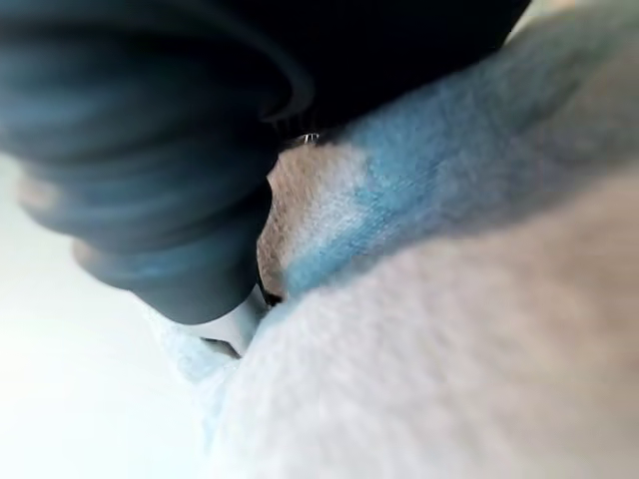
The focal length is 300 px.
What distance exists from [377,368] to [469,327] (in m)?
0.03

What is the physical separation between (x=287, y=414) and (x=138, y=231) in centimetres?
5.3

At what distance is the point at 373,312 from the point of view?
90 mm

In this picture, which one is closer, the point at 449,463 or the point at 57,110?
the point at 57,110

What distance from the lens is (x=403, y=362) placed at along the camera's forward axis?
0.08 metres

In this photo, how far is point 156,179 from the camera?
0.208 feet

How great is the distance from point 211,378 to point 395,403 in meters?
0.08

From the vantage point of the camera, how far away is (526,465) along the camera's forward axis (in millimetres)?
80

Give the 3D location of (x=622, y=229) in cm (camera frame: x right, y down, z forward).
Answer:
(9.9, -0.7, 9.5)

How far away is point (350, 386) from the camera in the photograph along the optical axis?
2.87 inches

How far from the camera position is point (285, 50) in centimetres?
6.2

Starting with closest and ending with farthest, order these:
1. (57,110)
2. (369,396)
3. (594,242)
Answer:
(57,110) < (369,396) < (594,242)

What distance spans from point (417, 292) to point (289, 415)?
4.8cm

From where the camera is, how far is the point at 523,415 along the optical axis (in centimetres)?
8.5

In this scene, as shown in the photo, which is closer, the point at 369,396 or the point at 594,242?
the point at 369,396

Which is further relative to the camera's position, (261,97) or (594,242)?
(594,242)

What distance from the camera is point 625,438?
0.239 feet

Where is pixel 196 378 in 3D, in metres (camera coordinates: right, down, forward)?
(-0.046, 0.050, 0.119)

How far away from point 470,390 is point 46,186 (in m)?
0.12

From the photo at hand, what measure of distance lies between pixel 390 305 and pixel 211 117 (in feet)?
0.22

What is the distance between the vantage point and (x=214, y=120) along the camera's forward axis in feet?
0.20

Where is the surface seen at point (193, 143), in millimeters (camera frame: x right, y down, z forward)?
(-25, -22, 62)

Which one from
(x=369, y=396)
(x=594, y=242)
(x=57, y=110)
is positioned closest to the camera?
(x=57, y=110)
